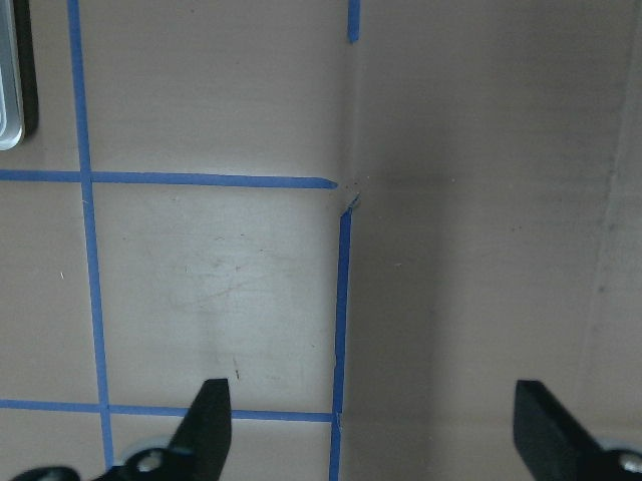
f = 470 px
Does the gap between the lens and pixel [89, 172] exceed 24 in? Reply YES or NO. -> NO.
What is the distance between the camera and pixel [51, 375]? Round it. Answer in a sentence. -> The camera sees pixel [51, 375] at a depth of 47 cm.
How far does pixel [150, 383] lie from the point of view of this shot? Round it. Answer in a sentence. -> The camera is separated from pixel [150, 383] by 46 cm.
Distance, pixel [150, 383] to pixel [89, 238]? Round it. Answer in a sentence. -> Between pixel [150, 383] and pixel [89, 238], the distance is 15 cm.
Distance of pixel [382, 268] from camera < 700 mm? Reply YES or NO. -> YES.
